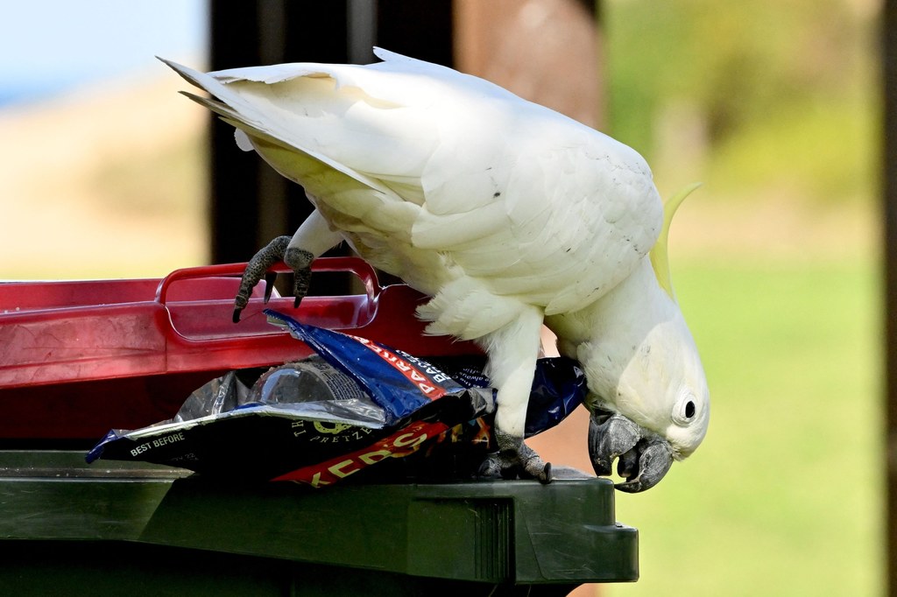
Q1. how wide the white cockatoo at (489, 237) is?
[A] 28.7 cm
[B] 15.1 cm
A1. B

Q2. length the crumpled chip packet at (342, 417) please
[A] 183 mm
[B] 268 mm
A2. B

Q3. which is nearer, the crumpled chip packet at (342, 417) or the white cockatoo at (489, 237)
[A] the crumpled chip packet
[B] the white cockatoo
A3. A

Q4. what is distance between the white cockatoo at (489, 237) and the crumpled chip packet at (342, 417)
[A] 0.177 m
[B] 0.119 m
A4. A

